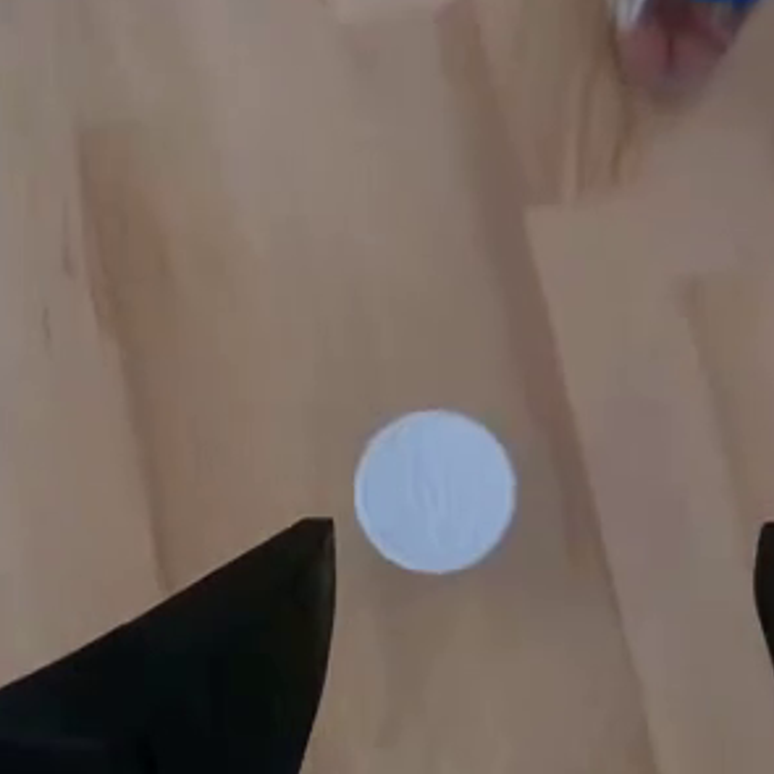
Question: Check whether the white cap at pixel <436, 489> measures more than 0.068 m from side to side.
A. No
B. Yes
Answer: A

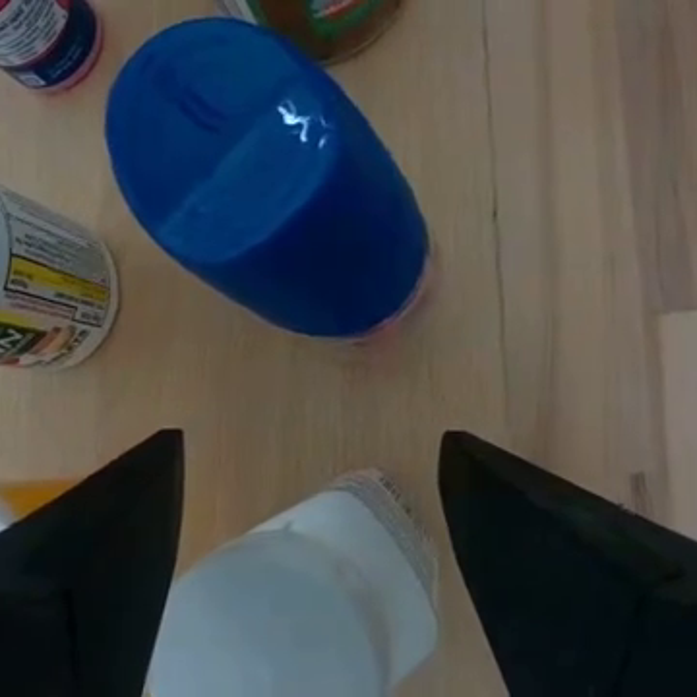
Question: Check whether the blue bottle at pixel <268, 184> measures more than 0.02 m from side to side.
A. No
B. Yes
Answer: B

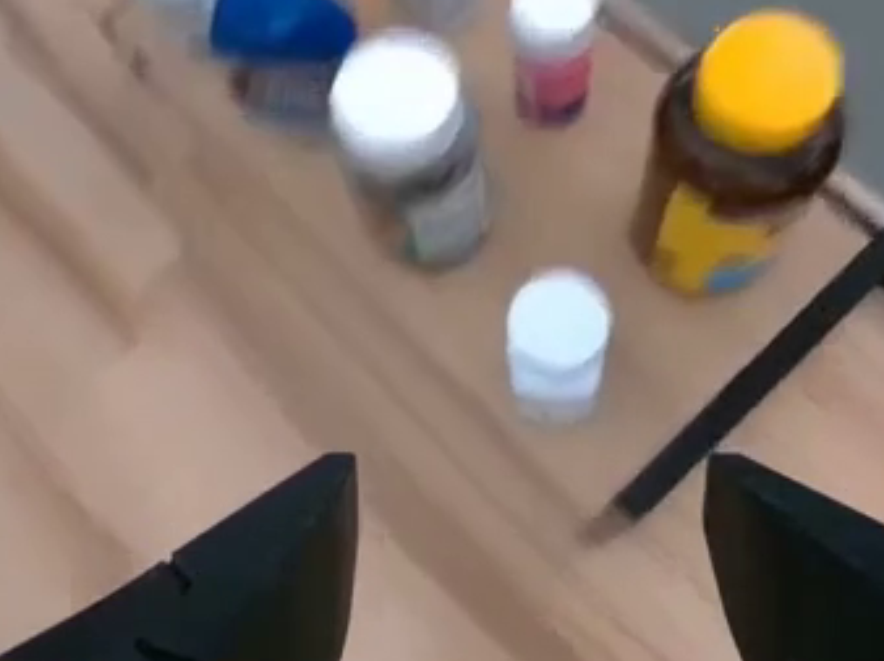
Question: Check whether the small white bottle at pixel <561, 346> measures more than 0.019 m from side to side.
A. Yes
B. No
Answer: A

